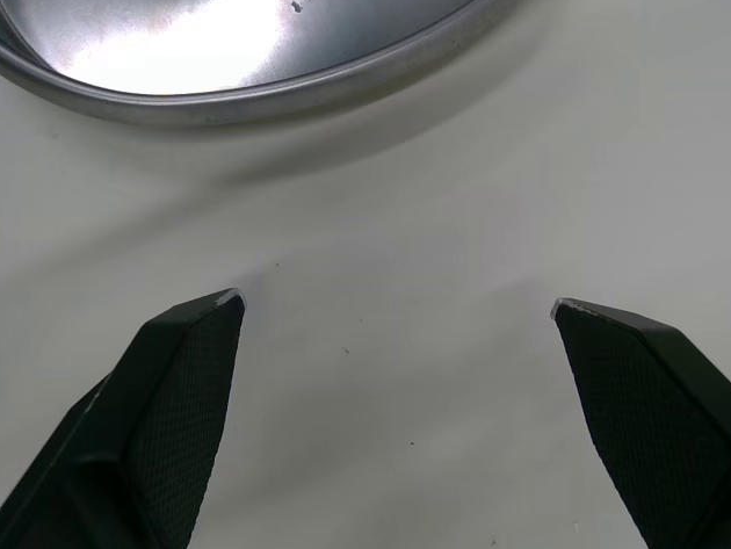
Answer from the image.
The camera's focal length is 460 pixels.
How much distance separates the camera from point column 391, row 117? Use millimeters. 133 millimeters
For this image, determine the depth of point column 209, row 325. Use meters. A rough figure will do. 0.08 meters
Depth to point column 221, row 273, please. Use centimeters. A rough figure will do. 13 centimeters
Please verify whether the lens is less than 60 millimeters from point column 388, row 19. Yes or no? no
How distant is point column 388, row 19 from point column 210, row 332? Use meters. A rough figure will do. 0.10 meters
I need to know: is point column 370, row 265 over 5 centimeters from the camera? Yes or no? yes
